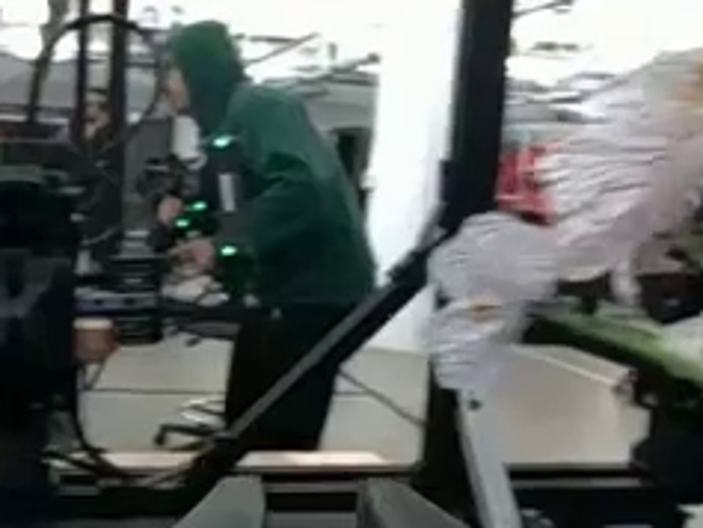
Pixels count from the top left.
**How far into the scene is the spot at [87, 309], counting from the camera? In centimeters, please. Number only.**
60.2

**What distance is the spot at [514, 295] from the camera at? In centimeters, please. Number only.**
17.0

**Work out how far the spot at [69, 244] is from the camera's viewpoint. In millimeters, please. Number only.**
603

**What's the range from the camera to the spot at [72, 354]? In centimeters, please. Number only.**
56.9

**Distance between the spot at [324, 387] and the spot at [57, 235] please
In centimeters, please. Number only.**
28.9

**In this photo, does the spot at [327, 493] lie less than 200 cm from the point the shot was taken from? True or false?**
True

